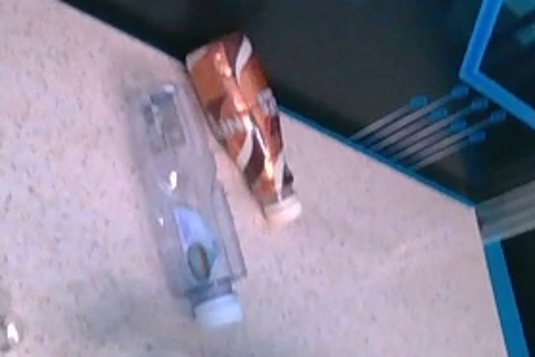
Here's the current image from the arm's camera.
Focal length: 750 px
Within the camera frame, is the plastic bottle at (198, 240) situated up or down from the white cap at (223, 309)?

up

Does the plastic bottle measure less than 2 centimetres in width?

no

